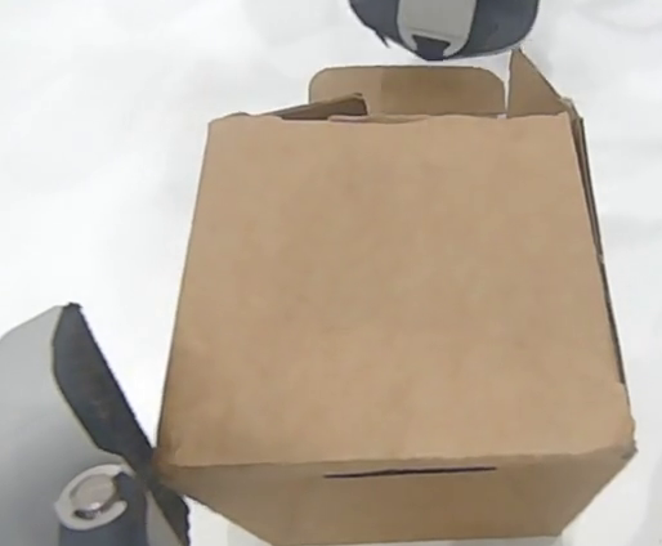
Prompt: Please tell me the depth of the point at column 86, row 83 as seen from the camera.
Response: Looks like 0.286 m.

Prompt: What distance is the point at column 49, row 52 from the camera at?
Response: It's roughly 0.300 m from the lens.

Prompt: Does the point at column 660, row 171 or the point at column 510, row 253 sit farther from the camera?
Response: The point at column 660, row 171, it's more distant.

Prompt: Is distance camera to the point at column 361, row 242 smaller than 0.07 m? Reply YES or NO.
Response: NO

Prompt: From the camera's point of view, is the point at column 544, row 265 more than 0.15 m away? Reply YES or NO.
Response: NO

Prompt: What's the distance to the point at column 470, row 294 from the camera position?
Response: About 0.108 m.

